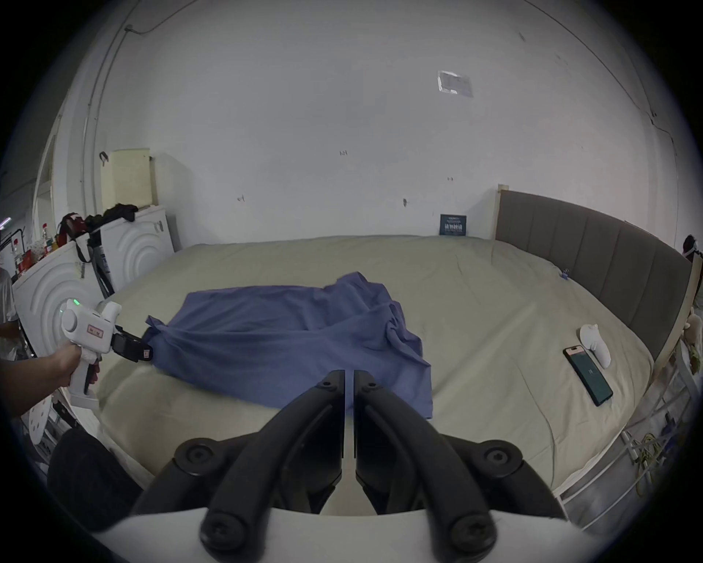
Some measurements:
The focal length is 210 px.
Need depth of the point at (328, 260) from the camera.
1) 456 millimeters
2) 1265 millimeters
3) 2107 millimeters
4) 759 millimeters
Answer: 4) 759 millimeters
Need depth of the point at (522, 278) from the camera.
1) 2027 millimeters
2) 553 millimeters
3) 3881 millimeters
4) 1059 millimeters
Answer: 2) 553 millimeters
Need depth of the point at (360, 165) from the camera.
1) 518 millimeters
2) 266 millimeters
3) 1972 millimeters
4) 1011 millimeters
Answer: 4) 1011 millimeters
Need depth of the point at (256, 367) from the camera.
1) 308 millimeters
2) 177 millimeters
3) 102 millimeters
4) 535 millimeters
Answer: 1) 308 millimeters
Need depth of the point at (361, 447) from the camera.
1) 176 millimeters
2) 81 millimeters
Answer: 2) 81 millimeters
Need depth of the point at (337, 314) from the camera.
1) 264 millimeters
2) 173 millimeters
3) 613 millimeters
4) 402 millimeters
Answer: 4) 402 millimeters
